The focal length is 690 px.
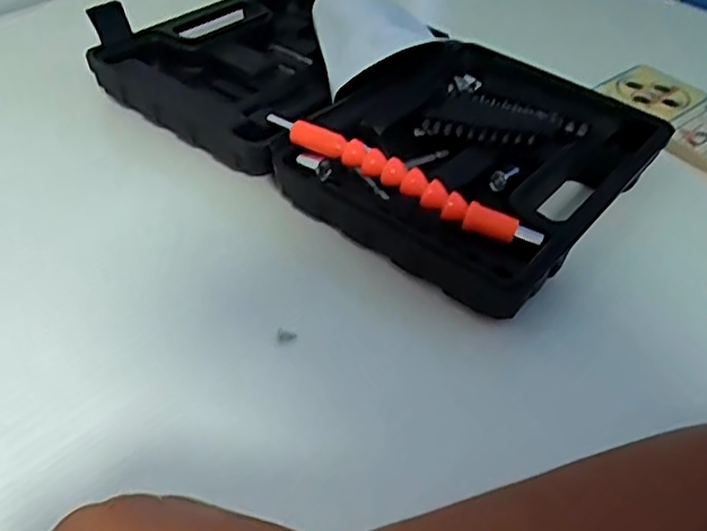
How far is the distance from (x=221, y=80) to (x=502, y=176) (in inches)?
8.15

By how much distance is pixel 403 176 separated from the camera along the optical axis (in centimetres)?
37.5

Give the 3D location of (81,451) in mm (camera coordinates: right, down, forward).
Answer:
(-117, 80, 298)

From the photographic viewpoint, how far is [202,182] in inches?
17.52

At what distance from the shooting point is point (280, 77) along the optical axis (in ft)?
1.615

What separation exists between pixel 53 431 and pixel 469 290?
0.203 m

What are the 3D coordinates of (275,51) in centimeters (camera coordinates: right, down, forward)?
(-6.0, -16.4, 53.0)

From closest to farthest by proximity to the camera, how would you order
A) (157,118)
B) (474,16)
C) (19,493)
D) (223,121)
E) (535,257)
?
1. (19,493)
2. (535,257)
3. (223,121)
4. (157,118)
5. (474,16)

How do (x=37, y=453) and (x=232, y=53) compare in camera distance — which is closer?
(x=37, y=453)

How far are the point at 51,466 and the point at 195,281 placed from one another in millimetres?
116

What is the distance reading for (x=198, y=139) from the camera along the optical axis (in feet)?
1.426

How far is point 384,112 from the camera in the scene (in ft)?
1.455

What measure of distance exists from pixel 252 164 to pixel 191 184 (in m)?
0.054

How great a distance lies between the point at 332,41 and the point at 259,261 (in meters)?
0.187

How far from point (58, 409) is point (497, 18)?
0.842 m

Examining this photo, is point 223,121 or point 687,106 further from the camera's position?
point 687,106

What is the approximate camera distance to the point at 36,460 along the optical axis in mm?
290

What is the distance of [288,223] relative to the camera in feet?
1.319

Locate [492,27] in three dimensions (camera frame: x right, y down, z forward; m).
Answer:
(0.197, -0.337, 0.981)

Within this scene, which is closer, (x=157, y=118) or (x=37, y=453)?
(x=37, y=453)

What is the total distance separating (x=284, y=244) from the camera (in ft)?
1.264

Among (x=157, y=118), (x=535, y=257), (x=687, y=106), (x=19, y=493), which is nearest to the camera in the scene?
(x=19, y=493)

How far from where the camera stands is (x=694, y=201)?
1.781 feet
